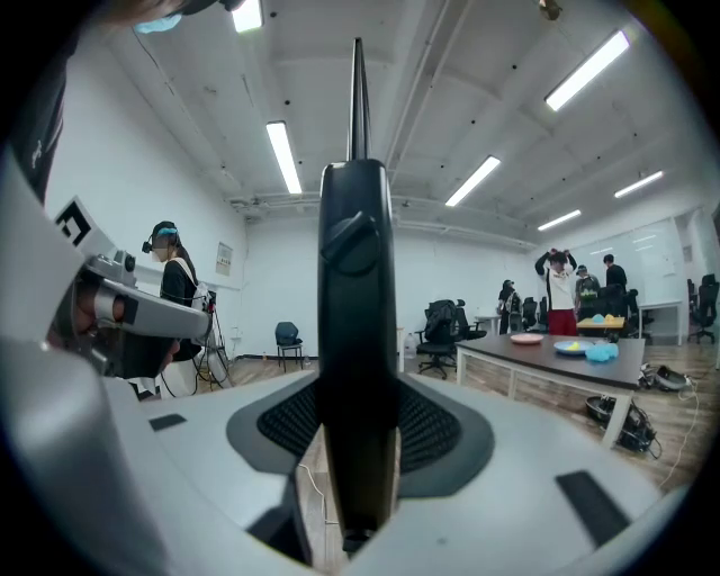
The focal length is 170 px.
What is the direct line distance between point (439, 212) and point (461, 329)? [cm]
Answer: About 279.8 cm.
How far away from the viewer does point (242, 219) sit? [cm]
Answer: About 308.6 cm.
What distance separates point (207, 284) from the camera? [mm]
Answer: About 2228 mm.
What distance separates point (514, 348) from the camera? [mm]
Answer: About 1062 mm.
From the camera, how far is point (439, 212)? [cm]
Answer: About 371.0 cm.
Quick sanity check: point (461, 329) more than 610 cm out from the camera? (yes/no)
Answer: No.
